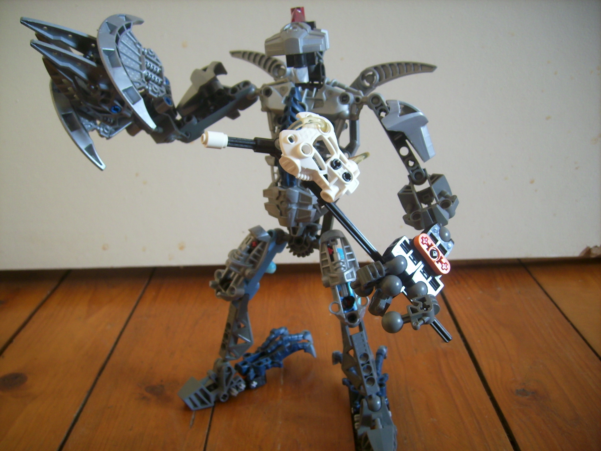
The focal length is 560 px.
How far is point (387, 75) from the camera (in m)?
0.320
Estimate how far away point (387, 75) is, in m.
0.320
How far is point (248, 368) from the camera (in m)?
0.395
